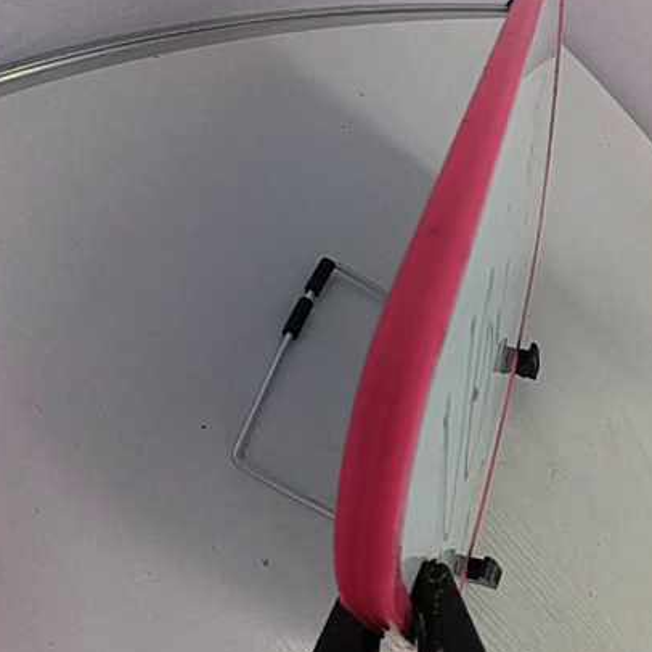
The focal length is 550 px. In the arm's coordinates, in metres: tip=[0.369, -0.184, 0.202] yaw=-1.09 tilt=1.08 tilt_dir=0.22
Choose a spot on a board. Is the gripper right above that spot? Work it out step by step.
Board: at (394, 524)
Where the gripper would land: (234, 598)
Gap right in the image ≈ -0.024 m, ignoring height (the point only appears right of the landing spot because of the viewpoint)
Gap up in the image ≈ 0.002 m
Image right, in the arm's axes = (cos(yaw), sin(yaw)) = (cos(-1.09), sin(-1.09)) = (0.462, -0.887)
Image up, in the arm's axes = (-sin(yaw), cos(yaw)) = (0.887, 0.462)
Move = gap right * image right + gap up * image up = -0.024 * (0.462, -0.887) + 0.002 * (0.887, 0.462) = (-0.009, 0.022) m
Goal = tip + move = (0.369, -0.184) + (-0.009, 0.022) = (0.360, -0.162) m
Length of the move = sqrt((-0.009)^2 + 0.022^2) = 0.024 m
Lined up (within 0.02 m)? 0.024 >= 0.02, so no
